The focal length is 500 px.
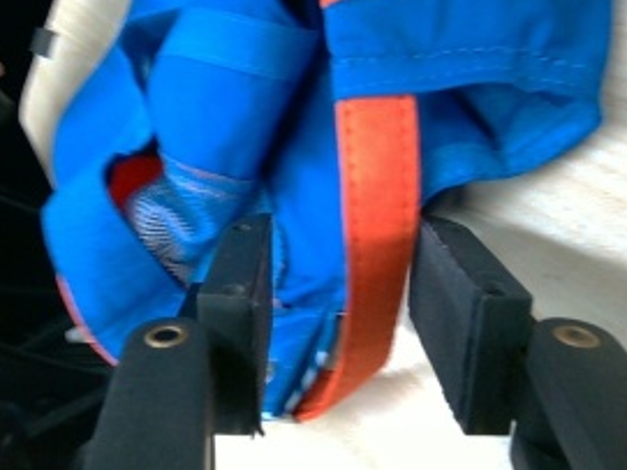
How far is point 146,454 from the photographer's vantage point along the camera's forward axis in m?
0.05

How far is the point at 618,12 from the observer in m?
0.10

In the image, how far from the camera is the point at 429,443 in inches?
4.84

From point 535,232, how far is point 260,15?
8.3 centimetres

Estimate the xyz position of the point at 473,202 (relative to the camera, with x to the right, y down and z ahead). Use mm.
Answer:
(31, -6, 98)

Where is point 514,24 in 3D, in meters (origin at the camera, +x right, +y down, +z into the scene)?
(0.037, -0.039, 0.093)

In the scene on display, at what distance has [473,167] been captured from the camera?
93 mm

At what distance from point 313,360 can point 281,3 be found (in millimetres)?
88

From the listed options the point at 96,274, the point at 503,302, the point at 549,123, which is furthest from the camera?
the point at 96,274

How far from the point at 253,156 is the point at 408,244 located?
62 millimetres

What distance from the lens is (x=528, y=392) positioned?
0.225ft

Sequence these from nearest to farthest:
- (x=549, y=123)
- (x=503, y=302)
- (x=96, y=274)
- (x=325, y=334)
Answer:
(x=503, y=302) → (x=549, y=123) → (x=325, y=334) → (x=96, y=274)

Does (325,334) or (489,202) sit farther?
(325,334)

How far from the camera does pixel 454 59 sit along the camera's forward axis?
9.6 centimetres

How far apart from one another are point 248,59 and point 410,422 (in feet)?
0.33

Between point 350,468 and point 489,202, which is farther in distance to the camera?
point 350,468

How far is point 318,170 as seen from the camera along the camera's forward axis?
139 mm

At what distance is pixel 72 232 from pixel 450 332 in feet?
0.42

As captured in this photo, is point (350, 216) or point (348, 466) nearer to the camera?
point (350, 216)

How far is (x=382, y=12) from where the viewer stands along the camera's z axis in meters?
0.10

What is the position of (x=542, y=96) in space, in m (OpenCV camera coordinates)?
(0.039, -0.024, 0.087)

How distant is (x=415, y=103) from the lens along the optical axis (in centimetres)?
9.9

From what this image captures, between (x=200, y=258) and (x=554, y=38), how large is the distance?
11.2 centimetres
